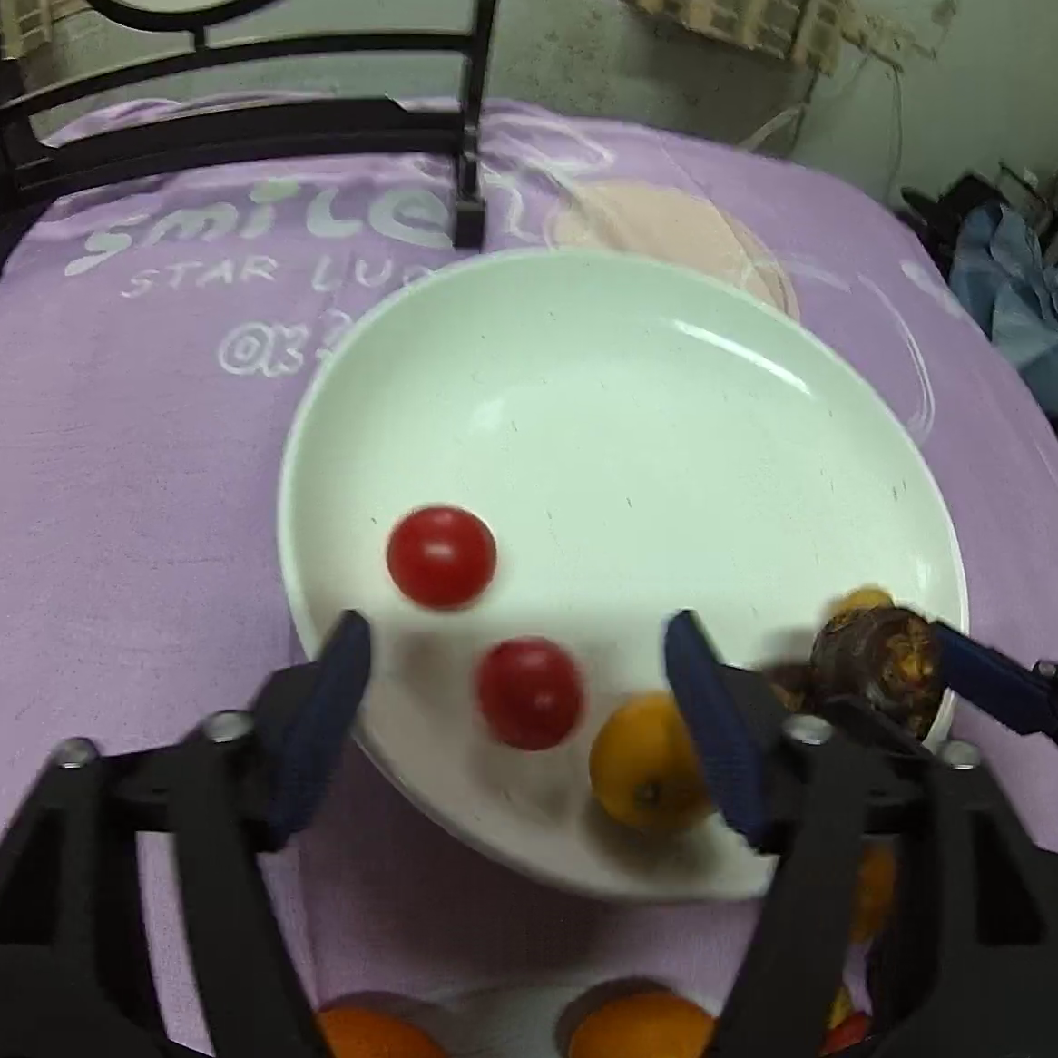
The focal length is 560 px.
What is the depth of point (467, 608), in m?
0.167
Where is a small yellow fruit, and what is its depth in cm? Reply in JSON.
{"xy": [649, 785], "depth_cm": 10.8}
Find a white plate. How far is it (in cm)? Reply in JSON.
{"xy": [653, 445], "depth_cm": 21.8}
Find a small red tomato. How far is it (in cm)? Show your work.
Position in the image: (527, 682)
Edges: (477, 694), (582, 694)
Span in the image = 582 − 477 = 105 px
Actual span ≈ 2.6 cm
Depth = focal length × actual span ÷ span in the image = 560 × 2.6 ÷ 105 = 13.9 cm
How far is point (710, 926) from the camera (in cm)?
11.9
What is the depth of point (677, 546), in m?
0.192
